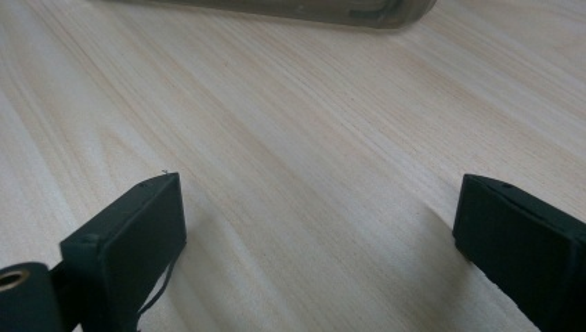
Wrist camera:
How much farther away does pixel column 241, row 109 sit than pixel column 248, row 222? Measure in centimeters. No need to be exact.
The gap is 2 centimeters.
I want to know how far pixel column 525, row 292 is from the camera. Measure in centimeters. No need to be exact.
Its depth is about 6 centimeters.
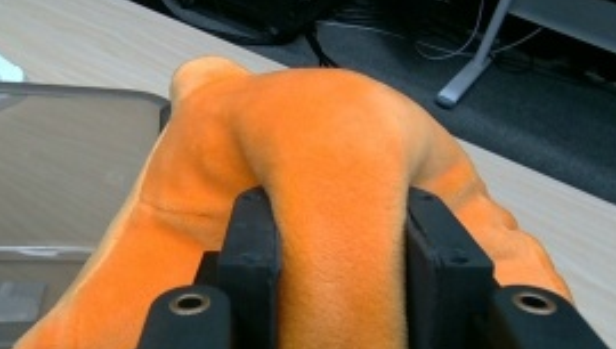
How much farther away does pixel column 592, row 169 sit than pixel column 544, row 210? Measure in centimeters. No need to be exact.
The gap is 118 centimeters.
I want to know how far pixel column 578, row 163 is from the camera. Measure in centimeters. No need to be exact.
Its depth is about 168 centimeters.
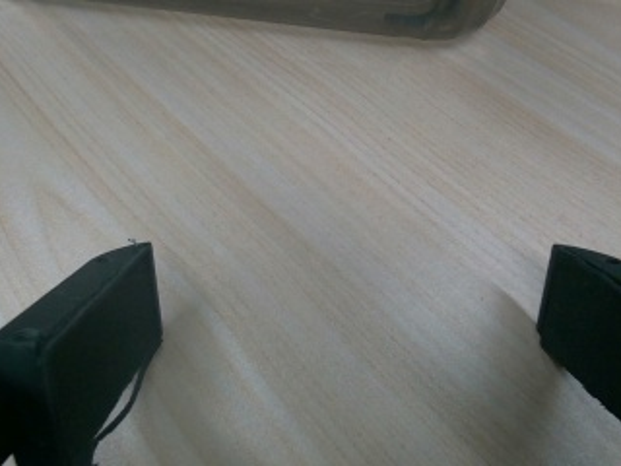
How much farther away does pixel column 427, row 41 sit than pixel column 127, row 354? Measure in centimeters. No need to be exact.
The gap is 7 centimeters.
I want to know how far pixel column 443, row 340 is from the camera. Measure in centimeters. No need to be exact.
Its depth is about 10 centimeters.
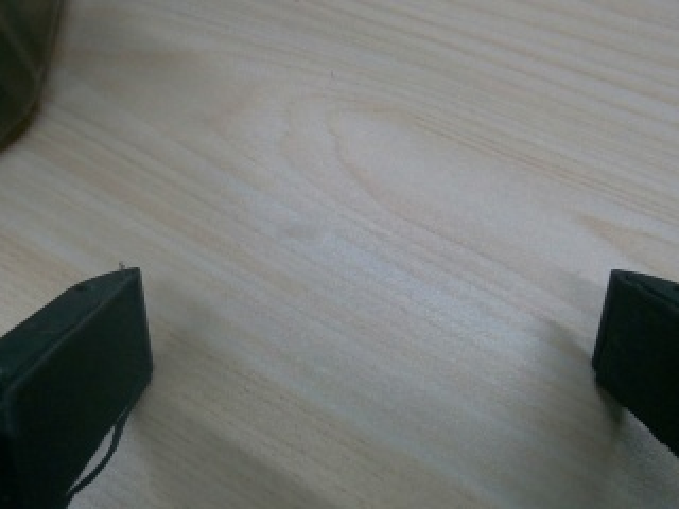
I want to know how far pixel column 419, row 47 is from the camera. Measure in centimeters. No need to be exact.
Its depth is about 14 centimeters.
